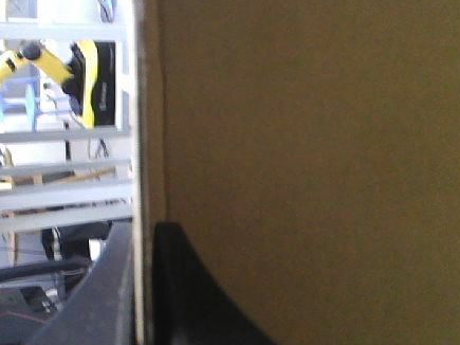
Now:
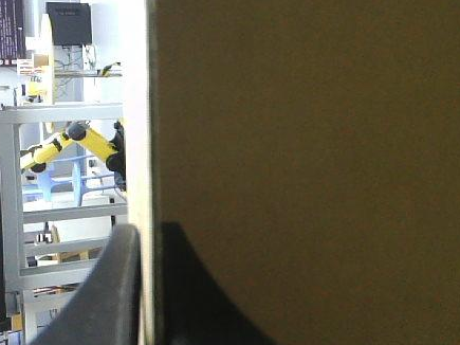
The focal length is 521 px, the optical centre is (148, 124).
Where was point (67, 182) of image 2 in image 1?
[20, 104]
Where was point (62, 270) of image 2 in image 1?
[17, 195]
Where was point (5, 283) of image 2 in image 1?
out of view
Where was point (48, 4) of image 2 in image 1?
out of view
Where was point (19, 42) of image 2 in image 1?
out of view
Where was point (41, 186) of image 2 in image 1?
out of view
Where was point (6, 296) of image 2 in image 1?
out of view
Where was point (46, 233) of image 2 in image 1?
out of view
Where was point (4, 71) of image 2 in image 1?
out of view
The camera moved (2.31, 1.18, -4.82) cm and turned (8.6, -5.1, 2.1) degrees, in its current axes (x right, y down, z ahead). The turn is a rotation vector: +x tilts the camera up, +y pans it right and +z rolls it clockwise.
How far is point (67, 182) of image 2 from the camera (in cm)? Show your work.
Same point in image 1: (20, 104)
Lens distortion: small
Corrected for the turn = (20, 104) rotated by (-8.6, 5.1, -2.1) degrees = (68, 186)
Parallax in y = 186 - 182 = 4 px, too small to triangulate
Estimated depth ≈ 391.2 cm
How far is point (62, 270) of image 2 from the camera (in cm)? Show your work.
Same point in image 1: (17, 195)
Lens distortion: small
Corrected for the turn = (17, 195) rotated by (-8.6, 5.1, -2.1) degrees = (66, 279)
Parallax in y = 279 - 270 = 9 px, too small to triangulate
Estimated depth ≈ 170.8 cm
